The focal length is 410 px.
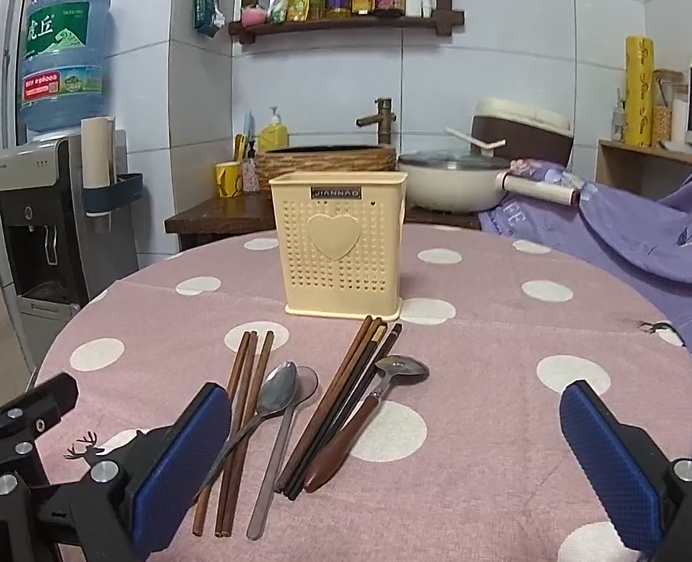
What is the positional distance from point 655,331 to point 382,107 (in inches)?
40.22

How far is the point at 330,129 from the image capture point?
130.7 centimetres

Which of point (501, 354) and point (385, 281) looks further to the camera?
point (385, 281)

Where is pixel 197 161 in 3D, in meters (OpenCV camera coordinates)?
(-0.459, -0.356, 1.147)

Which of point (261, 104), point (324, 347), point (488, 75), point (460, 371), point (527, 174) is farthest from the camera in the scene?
point (261, 104)

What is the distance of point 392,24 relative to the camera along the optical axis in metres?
1.104

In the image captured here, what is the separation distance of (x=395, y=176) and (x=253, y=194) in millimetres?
886

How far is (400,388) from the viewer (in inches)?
13.39

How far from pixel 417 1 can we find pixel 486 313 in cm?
106.9

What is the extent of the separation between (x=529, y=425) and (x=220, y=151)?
126.9 cm

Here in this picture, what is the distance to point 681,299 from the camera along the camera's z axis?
547 millimetres

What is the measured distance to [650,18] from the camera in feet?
2.974

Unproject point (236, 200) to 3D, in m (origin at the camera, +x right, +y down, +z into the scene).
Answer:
(-0.331, -0.239, 1.186)

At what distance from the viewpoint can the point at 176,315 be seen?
481mm

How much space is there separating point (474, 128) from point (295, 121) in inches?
23.66

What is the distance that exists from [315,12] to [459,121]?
0.597 m

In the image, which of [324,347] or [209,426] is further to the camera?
[324,347]

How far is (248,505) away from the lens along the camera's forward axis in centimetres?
22.6

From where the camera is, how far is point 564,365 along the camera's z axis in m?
0.344

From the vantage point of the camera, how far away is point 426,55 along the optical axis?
1.165 metres

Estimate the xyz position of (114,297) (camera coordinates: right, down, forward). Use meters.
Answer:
(-0.344, 0.027, 0.534)

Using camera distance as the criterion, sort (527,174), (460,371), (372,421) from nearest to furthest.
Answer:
1. (372,421)
2. (460,371)
3. (527,174)

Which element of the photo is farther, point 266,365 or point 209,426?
point 266,365
